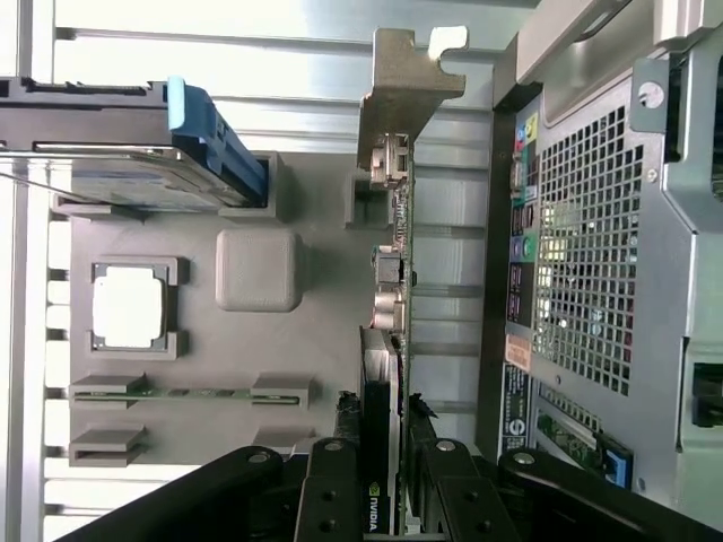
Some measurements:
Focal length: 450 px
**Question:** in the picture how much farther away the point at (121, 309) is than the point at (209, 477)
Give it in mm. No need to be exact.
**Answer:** 183

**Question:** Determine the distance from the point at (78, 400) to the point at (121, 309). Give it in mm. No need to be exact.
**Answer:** 59

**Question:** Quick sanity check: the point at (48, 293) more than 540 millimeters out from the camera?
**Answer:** No.

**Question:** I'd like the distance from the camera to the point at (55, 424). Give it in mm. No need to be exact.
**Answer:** 295

